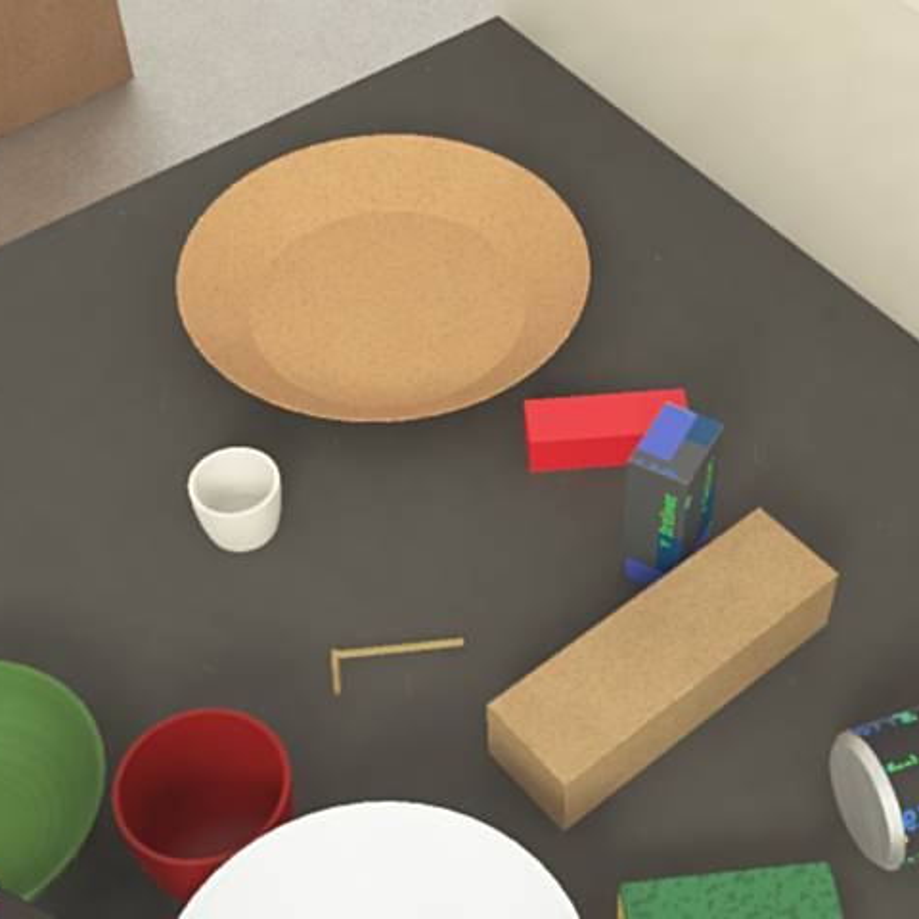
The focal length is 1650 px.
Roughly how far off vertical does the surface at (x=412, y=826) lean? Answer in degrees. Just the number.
6

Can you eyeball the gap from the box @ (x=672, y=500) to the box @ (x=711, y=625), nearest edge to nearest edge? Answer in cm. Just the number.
0.8

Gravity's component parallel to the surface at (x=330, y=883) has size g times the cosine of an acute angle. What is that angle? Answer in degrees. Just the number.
10

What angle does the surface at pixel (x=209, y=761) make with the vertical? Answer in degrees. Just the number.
9

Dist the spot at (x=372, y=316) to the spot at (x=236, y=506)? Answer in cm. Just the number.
16.1

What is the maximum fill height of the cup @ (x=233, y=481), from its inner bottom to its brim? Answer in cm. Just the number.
3.3

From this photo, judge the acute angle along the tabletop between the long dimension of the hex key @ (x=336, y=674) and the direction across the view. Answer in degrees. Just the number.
5

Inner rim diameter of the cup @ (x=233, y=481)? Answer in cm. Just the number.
4.3

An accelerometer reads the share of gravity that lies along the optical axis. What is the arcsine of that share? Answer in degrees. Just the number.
50

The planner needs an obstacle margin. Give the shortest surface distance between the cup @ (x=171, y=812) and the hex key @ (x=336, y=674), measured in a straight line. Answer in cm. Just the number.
6.2

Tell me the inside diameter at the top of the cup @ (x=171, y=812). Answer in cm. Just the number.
7.3

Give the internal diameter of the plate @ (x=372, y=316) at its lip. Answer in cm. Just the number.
24.3

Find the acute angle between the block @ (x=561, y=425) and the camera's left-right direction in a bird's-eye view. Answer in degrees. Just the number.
4

